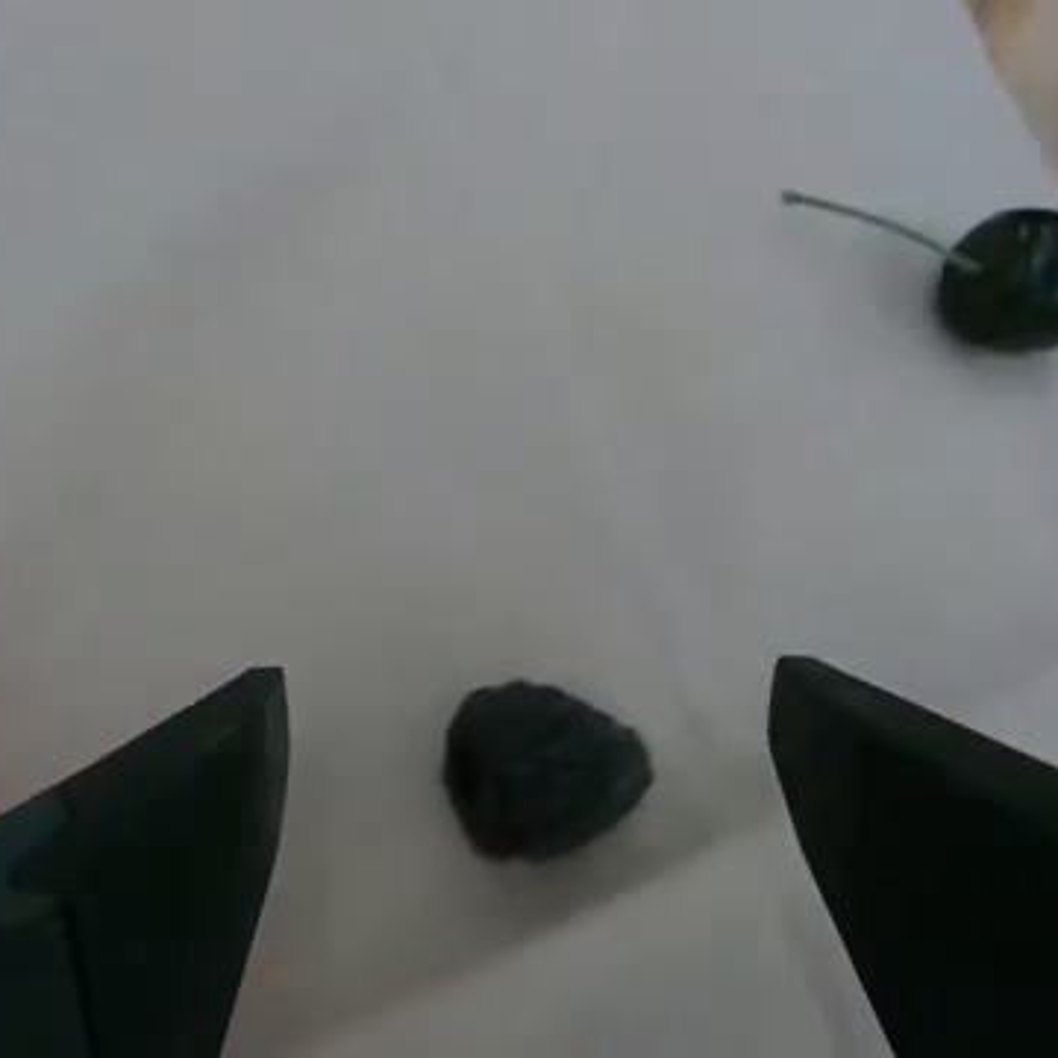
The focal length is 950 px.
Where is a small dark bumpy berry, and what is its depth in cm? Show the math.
Position in the image: (542, 762)
Edge pixels: (445, 771), (650, 771)
Size in pixels = 650 - 445 = 205 px
Actual size: about 2.9 cm
Depth = focal length * actual size / size in pixels = 950 * 2.9 / 205 = 13.4 cm
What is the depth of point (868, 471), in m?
0.16
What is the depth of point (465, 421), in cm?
15.0
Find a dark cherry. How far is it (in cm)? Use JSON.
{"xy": [1027, 277], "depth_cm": 15.4}
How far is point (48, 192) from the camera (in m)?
0.15
